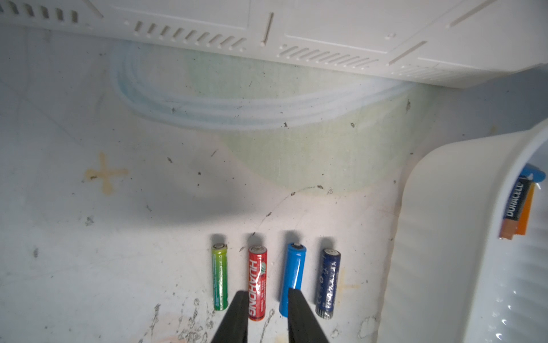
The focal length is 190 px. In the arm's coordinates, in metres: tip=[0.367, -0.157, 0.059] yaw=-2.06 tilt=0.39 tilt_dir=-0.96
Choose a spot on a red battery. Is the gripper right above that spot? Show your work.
Red battery: pixel (257, 278)
Spot straight below the gripper: (259, 254)
Gap right in the image: about -0.001 m
Gap up in the image: about -0.015 m
Image right, in the arm's axes = (cos(yaw), sin(yaw)) = (cos(-2.06), sin(-2.06)) = (-0.470, -0.883)
Image up, in the arm's axes = (-sin(yaw), cos(yaw)) = (0.883, -0.470)
Move = gap right * image right + gap up * image up = -0.001 * (-0.470, -0.883) + (-0.015) * (0.883, -0.470) = (-0.013, 0.008) m
Target = tip + move = (0.367, -0.157) + (-0.013, 0.008) = (0.354, -0.149) m
Length of the move = sqrt((-0.013)^2 + 0.008^2) = 0.015 m
Lined up (within 0.02 m)? 0.015 < 0.02, so yes
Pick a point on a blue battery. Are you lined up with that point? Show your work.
Blue battery: pixel (293, 273)
Spot straight below the gripper: (259, 254)
Gap right in the image: about 0.024 m
Gap up in the image: about -0.015 m
Image right, in the arm's axes = (cos(yaw), sin(yaw)) = (cos(-2.06), sin(-2.06)) = (-0.470, -0.883)
Image up, in the arm's axes = (-sin(yaw), cos(yaw)) = (0.883, -0.470)
Move = gap right * image right + gap up * image up = 0.024 * (-0.470, -0.883) + (-0.015) * (0.883, -0.470) = (-0.025, -0.014) m
Target = tip + move = (0.367, -0.157) + (-0.025, -0.014) = (0.342, -0.171) m
Length of the move = sqrt((-0.025)^2 + (-0.014)^2) = 0.029 m
Lined up (within 0.02 m)? 0.029 >= 0.02, so no
